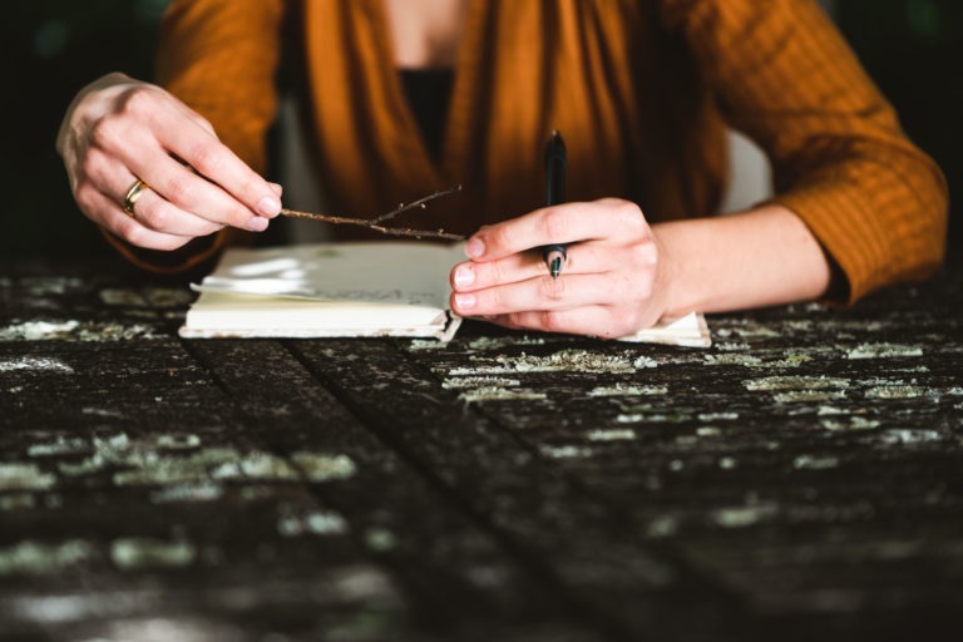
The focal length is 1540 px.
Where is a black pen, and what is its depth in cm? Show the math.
Pixel: (554, 197)
Opposite edges: (554, 277), (556, 131)
Size in pixels = √((556 - 554)² + (277 - 131)²) = 146 px
True size ≈ 7.7 cm
Depth = focal length · true size / size in pixels = 1540 · 7.7 / 146 = 81.2 cm
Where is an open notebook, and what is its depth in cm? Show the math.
Pixel: (350, 294)
Opposite edges: (192, 286), (704, 320)
Size in pixels = √((704 - 192)² + (320 - 286)²) = 513 px
True size ≈ 27.7 cm
Depth = focal length · true size / size in pixels = 1540 · 27.7 / 513 = 83.2 cm
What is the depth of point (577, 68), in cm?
110.1
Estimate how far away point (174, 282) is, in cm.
94.7
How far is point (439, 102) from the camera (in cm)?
116.9
